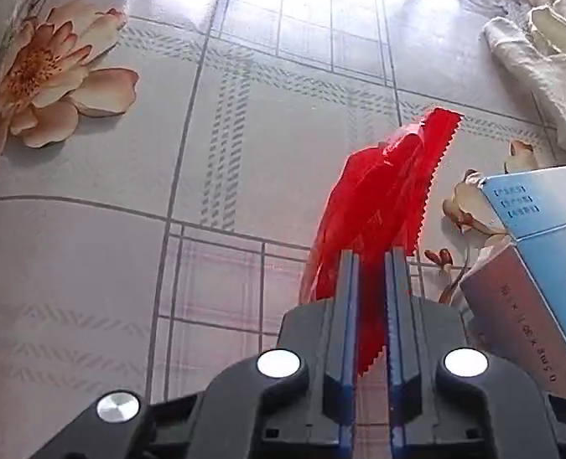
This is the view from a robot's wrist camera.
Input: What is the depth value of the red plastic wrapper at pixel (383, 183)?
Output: 129 mm, roughly.
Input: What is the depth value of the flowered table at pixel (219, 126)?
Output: 211 mm, roughly.
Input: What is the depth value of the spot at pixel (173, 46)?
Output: 227 mm, roughly.
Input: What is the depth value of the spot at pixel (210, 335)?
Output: 168 mm, roughly.
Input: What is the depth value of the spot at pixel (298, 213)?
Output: 201 mm, roughly.
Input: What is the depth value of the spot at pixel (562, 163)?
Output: 262 mm, roughly.
